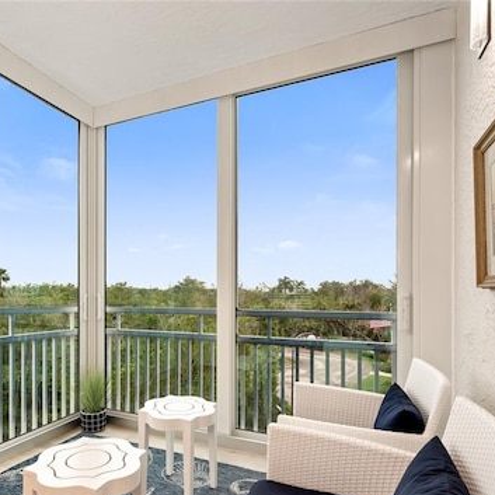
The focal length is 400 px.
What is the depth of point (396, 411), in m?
1.604
